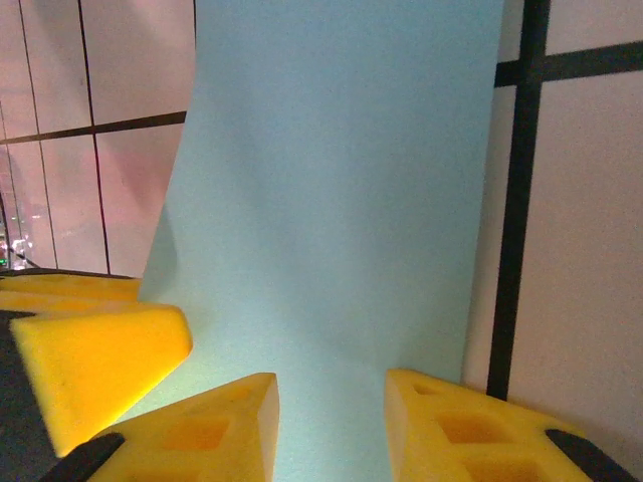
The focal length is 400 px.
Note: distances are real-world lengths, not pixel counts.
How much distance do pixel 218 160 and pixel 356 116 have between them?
0.05 metres

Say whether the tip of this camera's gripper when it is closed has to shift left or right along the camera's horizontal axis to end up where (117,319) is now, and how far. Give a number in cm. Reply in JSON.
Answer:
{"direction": "left", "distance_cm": 5.5}

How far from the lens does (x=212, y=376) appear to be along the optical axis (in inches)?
5.60

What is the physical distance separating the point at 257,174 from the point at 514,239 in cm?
7.0

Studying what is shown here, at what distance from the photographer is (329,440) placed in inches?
4.37

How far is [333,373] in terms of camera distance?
10.6cm

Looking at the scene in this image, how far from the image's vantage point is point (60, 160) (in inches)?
9.35

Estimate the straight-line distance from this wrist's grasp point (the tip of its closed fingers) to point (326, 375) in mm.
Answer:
14

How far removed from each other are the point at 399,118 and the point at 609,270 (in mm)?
46

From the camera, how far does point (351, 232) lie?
0.310 ft

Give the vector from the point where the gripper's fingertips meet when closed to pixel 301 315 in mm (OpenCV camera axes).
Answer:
(-7, -15, 17)

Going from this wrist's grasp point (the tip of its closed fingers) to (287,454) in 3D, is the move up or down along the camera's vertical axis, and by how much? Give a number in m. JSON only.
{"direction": "down", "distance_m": 0.032}

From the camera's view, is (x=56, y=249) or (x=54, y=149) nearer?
(x=54, y=149)

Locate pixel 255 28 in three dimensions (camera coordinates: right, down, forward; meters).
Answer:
(-0.018, -0.058, 0.106)

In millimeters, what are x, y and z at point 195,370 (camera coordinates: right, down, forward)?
(-47, 47, 148)

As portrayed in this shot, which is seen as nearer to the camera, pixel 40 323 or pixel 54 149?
pixel 40 323

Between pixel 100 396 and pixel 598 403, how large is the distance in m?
0.11

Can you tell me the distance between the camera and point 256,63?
0.11 metres

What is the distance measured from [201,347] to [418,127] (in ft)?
0.36

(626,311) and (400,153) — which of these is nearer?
(626,311)

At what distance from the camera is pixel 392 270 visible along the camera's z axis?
3.48 inches

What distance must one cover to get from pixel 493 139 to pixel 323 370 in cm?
7.2

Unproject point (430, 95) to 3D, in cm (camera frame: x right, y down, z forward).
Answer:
(2.1, -2.9, 7.7)

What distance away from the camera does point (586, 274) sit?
6.4 cm

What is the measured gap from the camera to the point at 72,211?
237mm

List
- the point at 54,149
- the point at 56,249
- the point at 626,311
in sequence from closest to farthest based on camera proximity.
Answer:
the point at 626,311
the point at 54,149
the point at 56,249

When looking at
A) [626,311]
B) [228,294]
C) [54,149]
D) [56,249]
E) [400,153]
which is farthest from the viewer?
[56,249]
